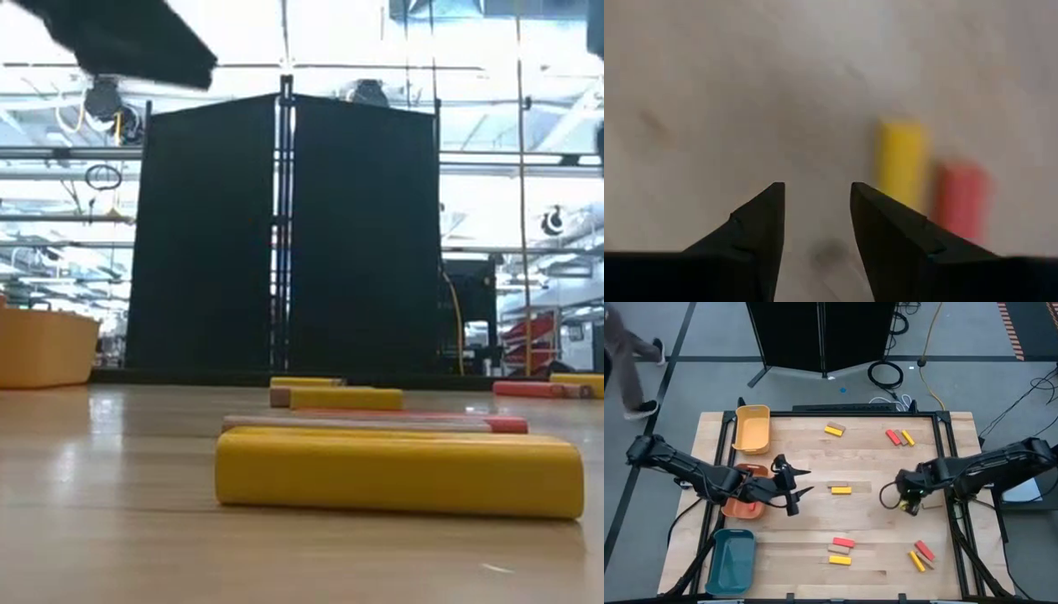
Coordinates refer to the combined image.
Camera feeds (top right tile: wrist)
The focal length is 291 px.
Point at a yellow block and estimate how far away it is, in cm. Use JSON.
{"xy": [902, 162], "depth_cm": 17.3}
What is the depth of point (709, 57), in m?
0.174
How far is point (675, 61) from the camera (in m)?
0.175
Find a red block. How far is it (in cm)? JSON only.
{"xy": [963, 200], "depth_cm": 17.9}
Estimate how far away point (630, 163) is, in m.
0.189
